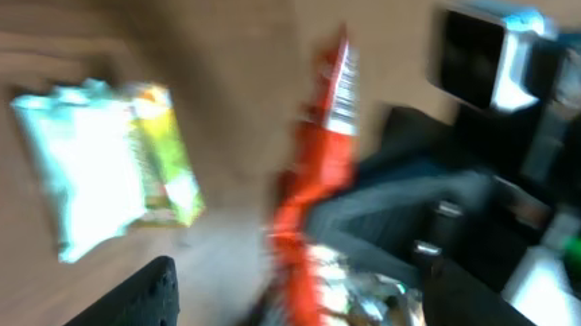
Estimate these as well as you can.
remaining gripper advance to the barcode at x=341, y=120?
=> 7.4 centimeters.
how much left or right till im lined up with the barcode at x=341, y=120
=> Right by 1.6 centimeters.
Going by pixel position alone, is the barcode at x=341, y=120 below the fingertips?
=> No.
